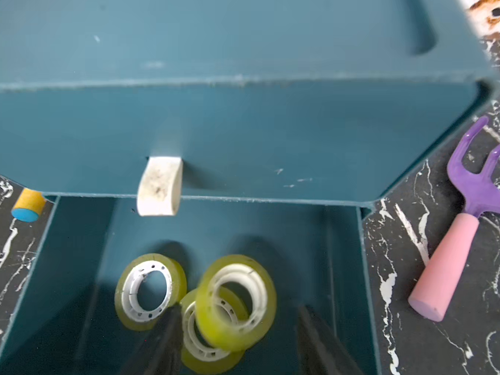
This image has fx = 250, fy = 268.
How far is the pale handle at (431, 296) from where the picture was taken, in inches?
8.3
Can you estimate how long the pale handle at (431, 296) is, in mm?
103
